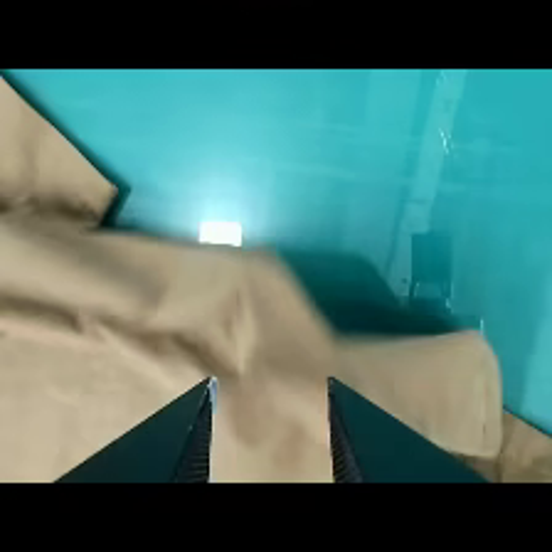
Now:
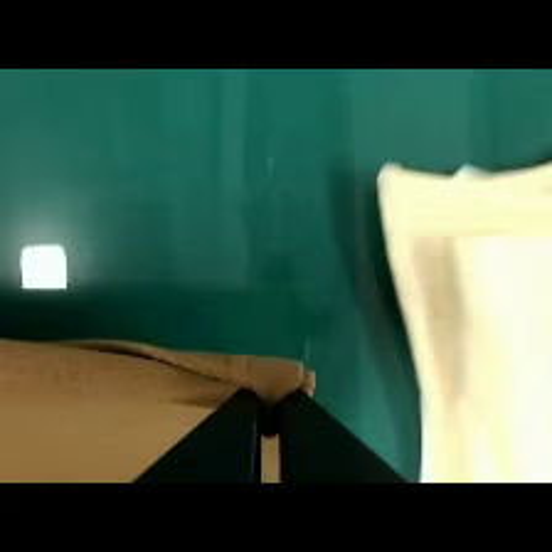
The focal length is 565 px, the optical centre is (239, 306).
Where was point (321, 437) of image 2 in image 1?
on the gripper
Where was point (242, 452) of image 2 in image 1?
on the gripper
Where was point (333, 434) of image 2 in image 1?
on the gripper
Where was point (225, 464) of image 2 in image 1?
on the gripper
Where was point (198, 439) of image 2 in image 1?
on the gripper
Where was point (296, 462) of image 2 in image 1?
on the gripper
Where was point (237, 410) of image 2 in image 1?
on the gripper
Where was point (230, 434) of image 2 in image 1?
on the gripper
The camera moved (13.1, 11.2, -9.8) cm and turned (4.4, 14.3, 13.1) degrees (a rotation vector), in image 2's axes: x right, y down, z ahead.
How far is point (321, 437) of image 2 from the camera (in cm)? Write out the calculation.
Same point in image 1: it moves with the camera, so can't triangulate
Depth ≈ 14.6 cm
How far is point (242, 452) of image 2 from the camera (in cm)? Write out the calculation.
Same point in image 1: it moves with the camera, so can't triangulate
Depth ≈ 14.2 cm
